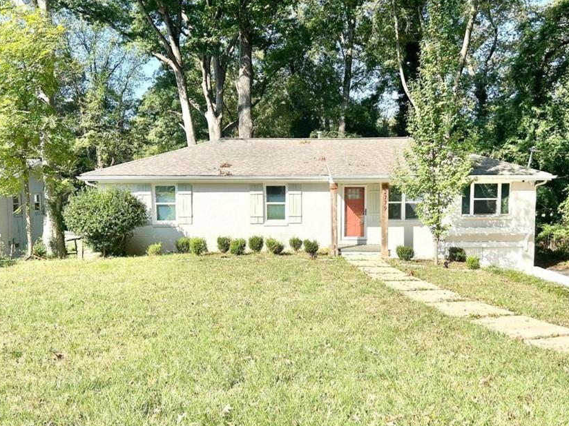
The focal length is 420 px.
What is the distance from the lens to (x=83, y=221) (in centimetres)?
1229

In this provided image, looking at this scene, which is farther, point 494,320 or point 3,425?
point 494,320

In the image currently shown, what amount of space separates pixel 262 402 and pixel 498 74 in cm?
2329

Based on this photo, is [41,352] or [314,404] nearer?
[314,404]

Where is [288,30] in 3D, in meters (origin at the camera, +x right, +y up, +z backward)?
(0.28, 9.42, -22.01)

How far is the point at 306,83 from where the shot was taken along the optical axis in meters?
24.4

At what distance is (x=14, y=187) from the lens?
1275 cm

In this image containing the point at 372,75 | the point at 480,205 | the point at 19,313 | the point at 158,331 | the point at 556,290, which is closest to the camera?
the point at 158,331

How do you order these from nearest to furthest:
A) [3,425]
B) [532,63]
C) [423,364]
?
[3,425] < [423,364] < [532,63]

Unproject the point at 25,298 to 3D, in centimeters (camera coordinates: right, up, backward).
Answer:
(-430, -143, -724)

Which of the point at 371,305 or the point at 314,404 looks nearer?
the point at 314,404

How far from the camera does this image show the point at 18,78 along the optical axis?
12179 millimetres

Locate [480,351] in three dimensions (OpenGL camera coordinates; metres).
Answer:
(2.14, -1.51, -4.39)

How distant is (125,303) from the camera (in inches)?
265

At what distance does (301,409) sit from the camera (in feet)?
10.4

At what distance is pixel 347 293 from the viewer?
7.44 metres

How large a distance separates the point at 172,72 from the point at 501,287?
22.2 m

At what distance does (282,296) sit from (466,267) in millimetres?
7442

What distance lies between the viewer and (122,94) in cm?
2979

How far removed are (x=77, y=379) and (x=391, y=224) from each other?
11127 mm

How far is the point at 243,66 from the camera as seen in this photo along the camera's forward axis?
21.0 metres

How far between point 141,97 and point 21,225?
14.3 m

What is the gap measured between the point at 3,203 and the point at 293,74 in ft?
52.2
